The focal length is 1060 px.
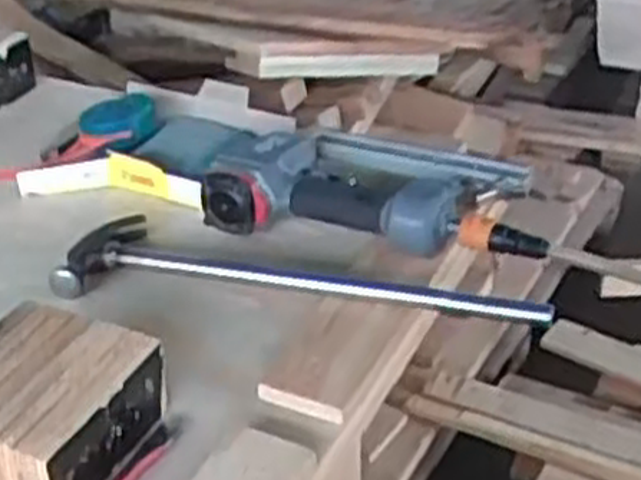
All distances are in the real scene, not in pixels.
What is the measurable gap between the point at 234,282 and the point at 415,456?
0.570 m

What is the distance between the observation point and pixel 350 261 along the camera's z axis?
81.6 centimetres

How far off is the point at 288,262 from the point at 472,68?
135.2 cm

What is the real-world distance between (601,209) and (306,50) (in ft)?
2.255

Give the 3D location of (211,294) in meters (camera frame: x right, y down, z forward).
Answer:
(-0.080, 0.040, 0.774)

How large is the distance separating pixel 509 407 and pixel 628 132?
2.641ft

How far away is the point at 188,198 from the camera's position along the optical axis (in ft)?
2.910

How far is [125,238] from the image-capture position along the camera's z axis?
828 mm

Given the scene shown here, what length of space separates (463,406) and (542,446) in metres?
0.120

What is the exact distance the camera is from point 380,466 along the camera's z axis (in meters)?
1.255

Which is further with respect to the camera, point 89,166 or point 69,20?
point 69,20

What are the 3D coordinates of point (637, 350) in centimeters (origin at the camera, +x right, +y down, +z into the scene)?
(43.4, 15.2, 146.4)

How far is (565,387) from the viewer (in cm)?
136.5

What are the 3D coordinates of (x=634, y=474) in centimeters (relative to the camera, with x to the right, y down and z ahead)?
(35.9, 27.0, 121.7)

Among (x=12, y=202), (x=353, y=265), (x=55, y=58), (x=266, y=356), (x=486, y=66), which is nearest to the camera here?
(x=266, y=356)

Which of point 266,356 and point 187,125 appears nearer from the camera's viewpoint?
point 266,356

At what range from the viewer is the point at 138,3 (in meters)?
1.726

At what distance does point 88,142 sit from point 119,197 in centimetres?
7.0

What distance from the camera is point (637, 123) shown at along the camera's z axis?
6.317 ft

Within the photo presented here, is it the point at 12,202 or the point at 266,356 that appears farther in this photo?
the point at 12,202

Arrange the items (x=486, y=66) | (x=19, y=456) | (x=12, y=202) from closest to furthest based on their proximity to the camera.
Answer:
(x=19, y=456) < (x=12, y=202) < (x=486, y=66)

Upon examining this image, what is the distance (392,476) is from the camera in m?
1.255

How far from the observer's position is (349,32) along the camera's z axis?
154.3cm
